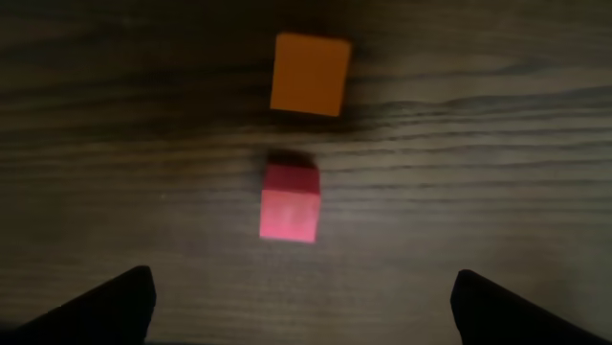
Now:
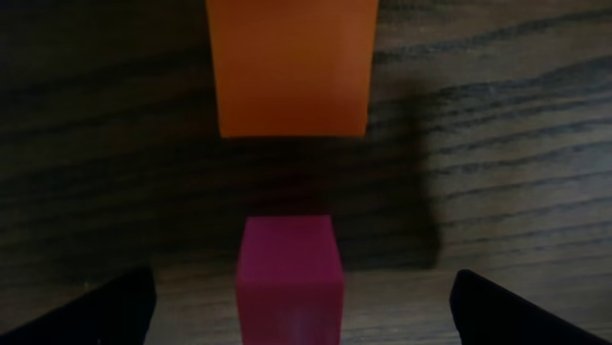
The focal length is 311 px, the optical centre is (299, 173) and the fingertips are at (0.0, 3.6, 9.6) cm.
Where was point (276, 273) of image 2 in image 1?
[283, 189]
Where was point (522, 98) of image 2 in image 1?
[436, 112]
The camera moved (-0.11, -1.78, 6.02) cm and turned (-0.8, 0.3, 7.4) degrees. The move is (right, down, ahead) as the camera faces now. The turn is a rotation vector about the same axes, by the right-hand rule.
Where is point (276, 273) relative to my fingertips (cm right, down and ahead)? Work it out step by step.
In image 1: (283, 189)
Lens distortion: small
Without the rotation = (283, 189) rotated by (0.8, -0.3, -7.4) degrees = (283, 187)
Parallax in y = 187 − 273 = -86 px
Pixels from centre = 187 − 173 = 14 px
Depth = (focal length × move down − pixels from centre × move ahead) / parallax = (311 × (-1.78) − 14 × 6.02) / (-86) = (-553.58 − 84.28) / (-86) = -637.86 / (-86) = 7.4 cm
Right of the camera = (x − centre x) × depth / focal length = (276 − 299) × 7.4 / 311 = -0.5 cm
Down from the camera = (y − centre y) × depth / focal length = (273 − 173) × 7.4 / 311 = 2.4 cm
Offset = (right, down, depth) − fingertips = (-0.5, 2.4, 7.4) − (0.0, 3.6, 9.6) = (-0.5, -1.2, -2.2) cm
Between the fingers? no
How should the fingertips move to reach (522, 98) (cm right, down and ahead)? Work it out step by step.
In image 1: (436, 112)
Lens distortion: small
Without the rotation = (436, 112) rotated by (0.8, -0.3, -7.4) degrees = (425, 91)
Parallax in x = 425 − 522 = -97 px
Pixels from centre = 425 − 299 = 126 px
Depth = (focal length × move right − pixels from centre × move ahead) / parallax = (311 × (-0.11) − 126 × 6.02) / (-97) = (-34.21 − 758.52) / (-97) = -792.73 / (-97) = 8.2 cm
Right of the camera = (x − centre x) × depth / focal length = (522 − 299) × 8.2 / 311 = 5.9 cm
Down from the camera = (y − centre y) × depth / focal length = (98 − 173) × 8.2 / 311 = -2.0 cm
Offset = (right, down, depth) − fingertips = (5.9, -2.0, 8.2) − (0.0, 3.6, 9.6) = (5.9, -5.6, -1.4) cm
Between the fingers? no
